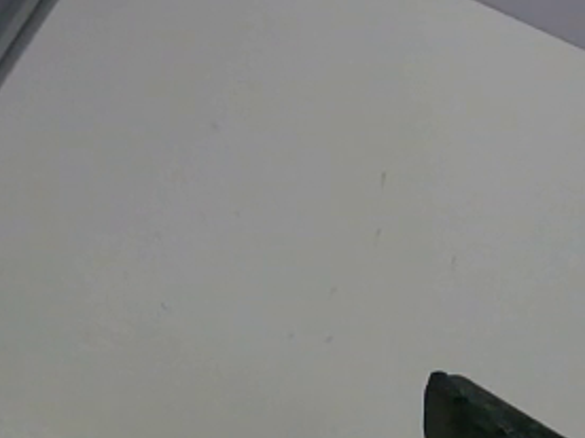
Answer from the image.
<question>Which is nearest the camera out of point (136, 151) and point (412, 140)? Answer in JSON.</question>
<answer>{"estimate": "point (136, 151)"}</answer>
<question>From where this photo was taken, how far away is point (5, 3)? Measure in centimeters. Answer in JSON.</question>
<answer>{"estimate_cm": 68.2}</answer>
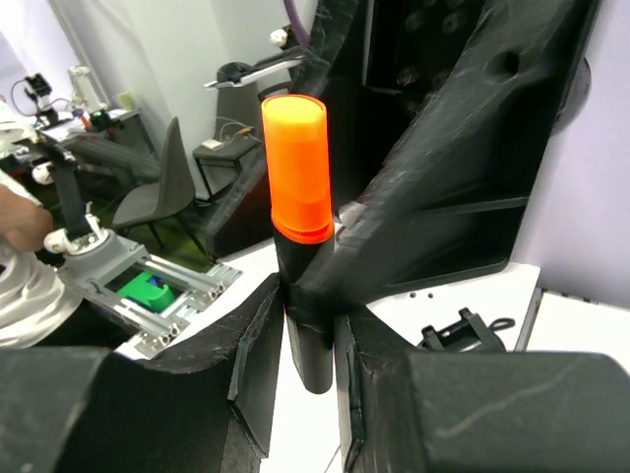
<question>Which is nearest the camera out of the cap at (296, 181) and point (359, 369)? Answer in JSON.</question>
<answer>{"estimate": "point (359, 369)"}</answer>
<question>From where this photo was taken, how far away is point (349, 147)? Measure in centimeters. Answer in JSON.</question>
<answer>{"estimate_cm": 15.4}</answer>
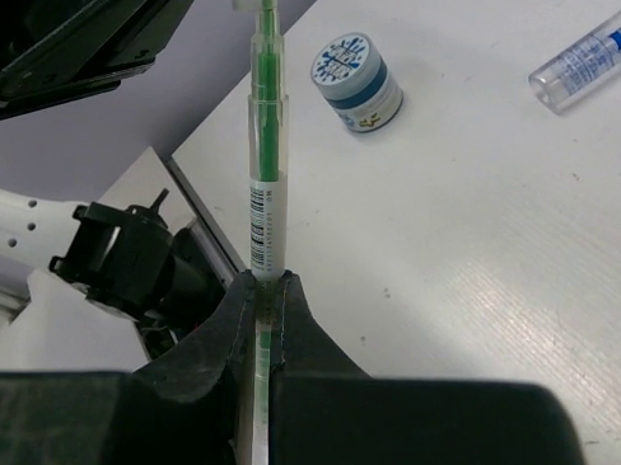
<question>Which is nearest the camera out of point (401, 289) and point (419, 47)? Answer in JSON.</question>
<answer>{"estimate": "point (401, 289)"}</answer>
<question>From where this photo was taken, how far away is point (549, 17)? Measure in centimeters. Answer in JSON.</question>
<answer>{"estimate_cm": 43.6}</answer>
